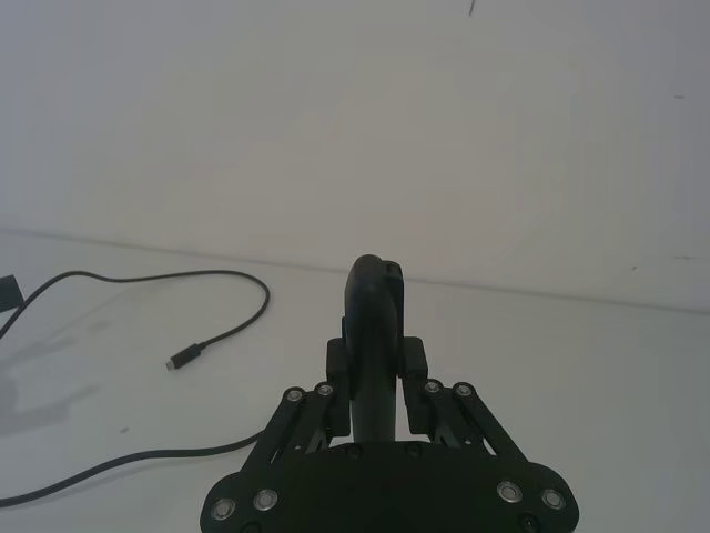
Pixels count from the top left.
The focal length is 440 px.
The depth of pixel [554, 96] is 17.5 inches.
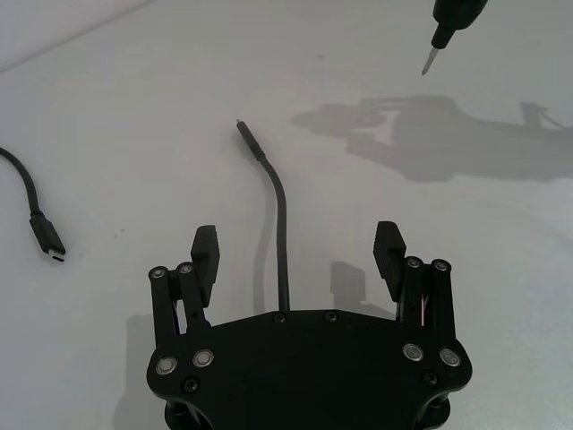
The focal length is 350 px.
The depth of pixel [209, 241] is 6.3 inches.
